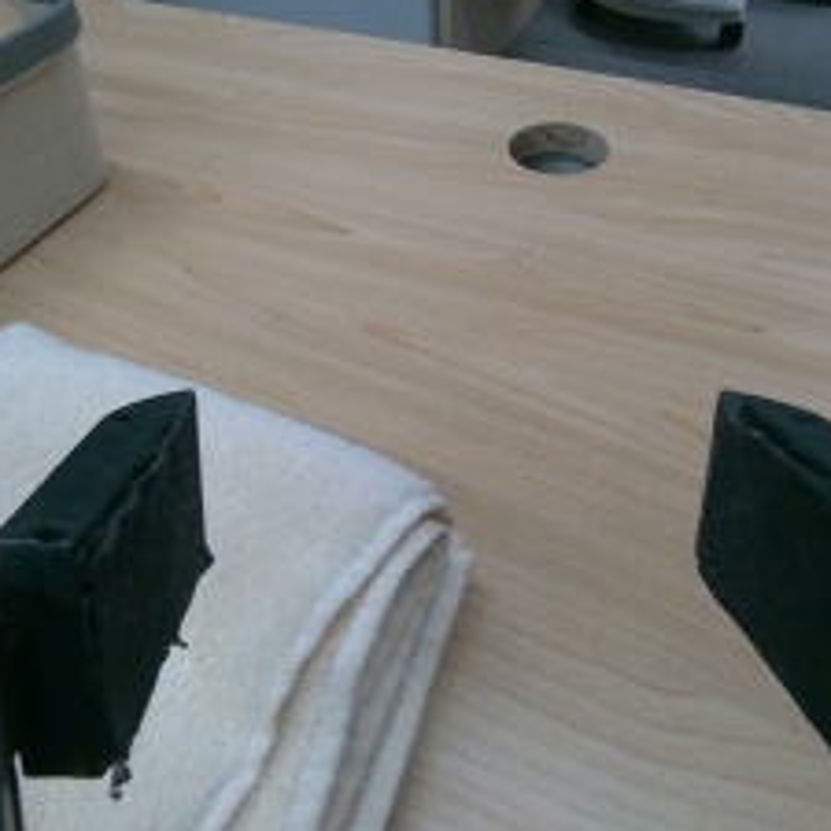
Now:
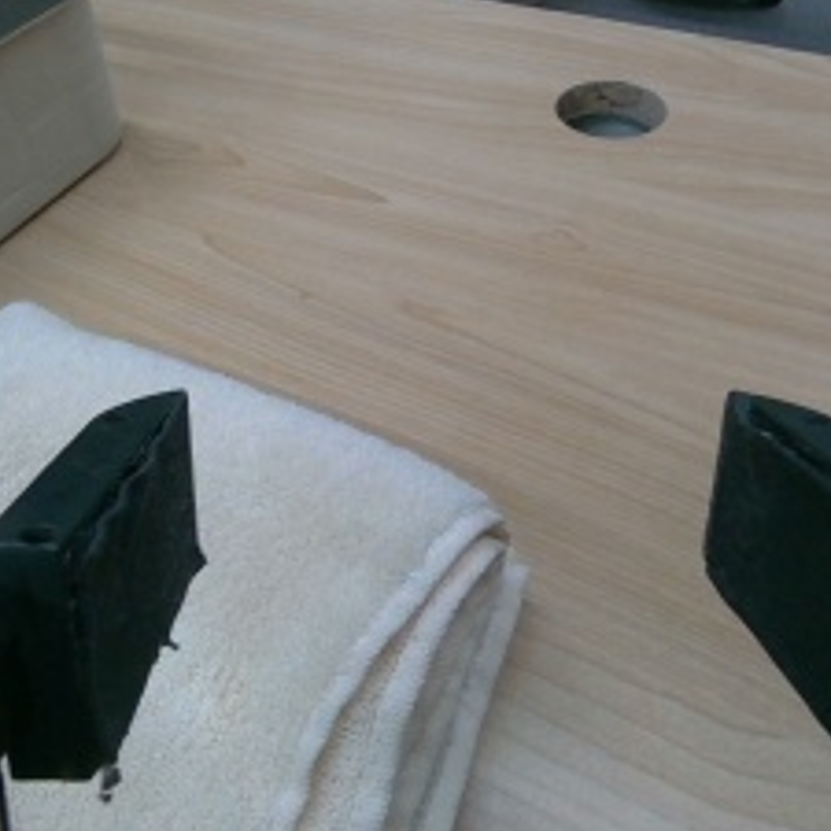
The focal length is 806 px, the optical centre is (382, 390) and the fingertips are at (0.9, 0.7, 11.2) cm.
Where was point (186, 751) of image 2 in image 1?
[168, 704]
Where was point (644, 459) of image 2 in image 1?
[582, 460]
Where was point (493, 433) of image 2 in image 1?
[444, 438]
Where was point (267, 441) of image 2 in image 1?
[238, 439]
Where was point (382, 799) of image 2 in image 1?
[338, 741]
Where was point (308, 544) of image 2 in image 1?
[275, 527]
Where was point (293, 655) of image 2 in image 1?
[262, 620]
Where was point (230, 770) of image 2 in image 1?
[207, 719]
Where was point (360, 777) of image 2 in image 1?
[319, 722]
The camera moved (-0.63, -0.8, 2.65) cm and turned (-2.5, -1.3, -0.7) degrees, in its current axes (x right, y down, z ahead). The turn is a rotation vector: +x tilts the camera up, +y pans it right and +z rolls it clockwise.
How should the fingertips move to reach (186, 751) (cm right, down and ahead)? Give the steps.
Match in image 1: (168, 704)
Lens distortion: small
Corrected for the turn = (168, 704) rotated by (2.5, 1.3, 0.7) degrees = (187, 660)
Shift in y = 660 - 751 = -91 px
Pixels from centre = 660 - 390 = 270 px
Depth = (focal length * move down - pixels from centre * move ahead) / shift = (806 * (-0.8) - 270 * 2.65) / (-91) = (-644.8 - 715.5) / (-91) = -1360.3 / (-91) = 14.9 cm
Right of the camera = (x - centre x) * depth / focal length = (186 - 382) * 14.9 / 806 = -3.6 cm
Down from the camera = (y - centre y) * depth / focal length = (751 - 390) * 14.9 / 806 = 6.7 cm
Offset = (right, down, depth) - fingertips = (-3.6, 6.7, 14.9) - (0.9, 0.7, 11.2) = (-4.5, 6.0, 3.7) cm
Between the fingers? no
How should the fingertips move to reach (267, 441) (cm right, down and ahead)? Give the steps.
Match in image 1: (238, 439)
Lens distortion: small
Corrected for the turn = (238, 439) rotated by (2.5, 1.3, 0.7) degrees = (257, 402)
Shift in y = 402 - 441 = -39 px
Pixels from centre = 402 - 390 = 12 px
Depth = (focal length * move down - pixels from centre * move ahead) / shift = (806 * (-0.8) - 12 * 2.65) / (-39) = (-644.8 - 31.8) / (-39) = -676.6 / (-39) = 17.3 cm
Right of the camera = (x - centre x) * depth / focal length = (267 - 382) * 17.3 / 806 = -2.5 cm
Down from the camera = (y - centre y) * depth / focal length = (441 - 390) * 17.3 / 806 = 1.1 cm
Offset = (right, down, depth) - fingertips = (-2.5, 1.1, 17.3) - (0.9, 0.7, 11.2) = (-3.4, 0.4, 6.1) cm
Between the fingers? no
